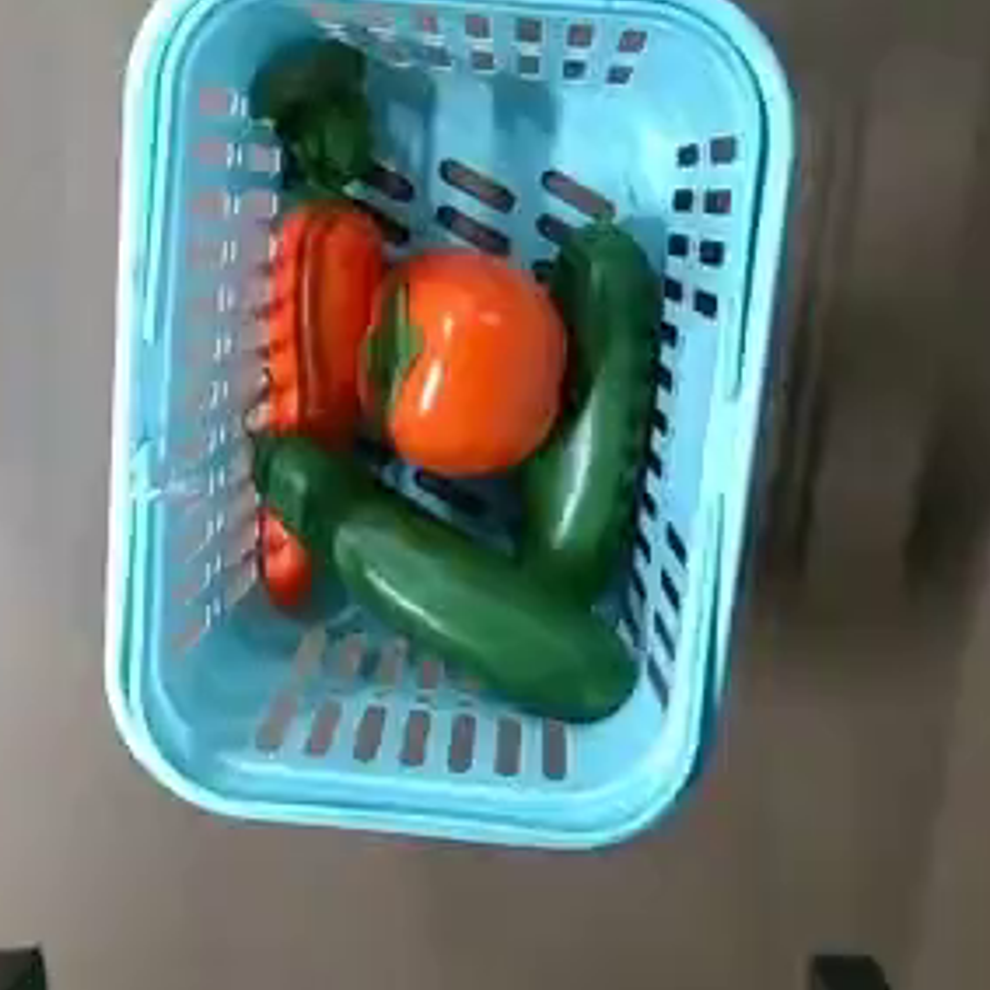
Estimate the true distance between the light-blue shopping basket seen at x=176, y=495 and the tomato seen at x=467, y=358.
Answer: approx. 111 millimeters
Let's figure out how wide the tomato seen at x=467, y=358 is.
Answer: approx. 77 millimeters
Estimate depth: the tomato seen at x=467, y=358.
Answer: approx. 478 millimeters
